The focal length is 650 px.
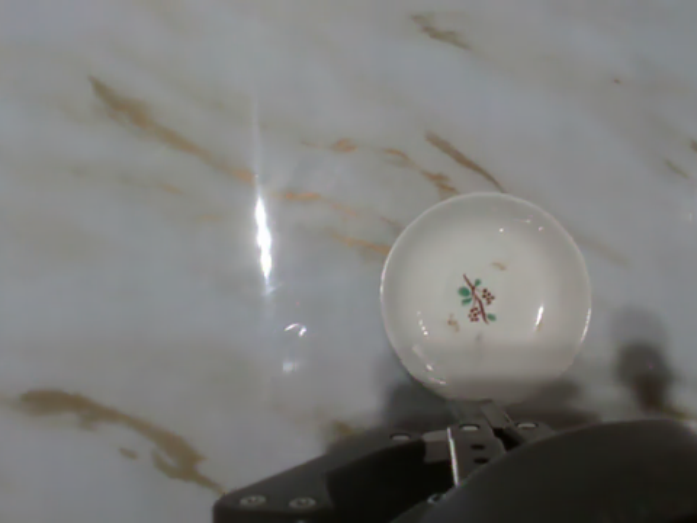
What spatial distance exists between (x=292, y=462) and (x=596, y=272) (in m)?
0.181

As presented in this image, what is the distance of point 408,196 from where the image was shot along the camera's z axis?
13.20 inches

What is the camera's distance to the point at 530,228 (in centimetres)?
32.3

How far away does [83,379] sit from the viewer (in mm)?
323

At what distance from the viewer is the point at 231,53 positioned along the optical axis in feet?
1.113

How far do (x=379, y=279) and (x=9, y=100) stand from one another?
0.676 feet

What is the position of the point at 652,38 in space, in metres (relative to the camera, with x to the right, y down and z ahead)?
(0.161, -0.118, 0.346)

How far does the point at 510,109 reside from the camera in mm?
341

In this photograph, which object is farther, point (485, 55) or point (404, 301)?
point (485, 55)

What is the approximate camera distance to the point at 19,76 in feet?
1.100

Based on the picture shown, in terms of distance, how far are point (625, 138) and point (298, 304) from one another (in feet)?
0.624

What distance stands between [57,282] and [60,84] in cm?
9.9

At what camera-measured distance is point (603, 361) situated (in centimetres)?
33.1

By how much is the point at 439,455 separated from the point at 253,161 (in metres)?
0.232

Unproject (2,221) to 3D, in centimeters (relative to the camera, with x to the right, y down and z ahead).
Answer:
(-17.1, -2.0, 32.9)

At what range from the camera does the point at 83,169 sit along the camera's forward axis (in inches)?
13.08

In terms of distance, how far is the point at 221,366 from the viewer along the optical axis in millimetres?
325

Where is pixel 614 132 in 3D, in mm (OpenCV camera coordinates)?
(139, -67, 341)

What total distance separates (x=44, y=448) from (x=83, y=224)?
10.9 centimetres
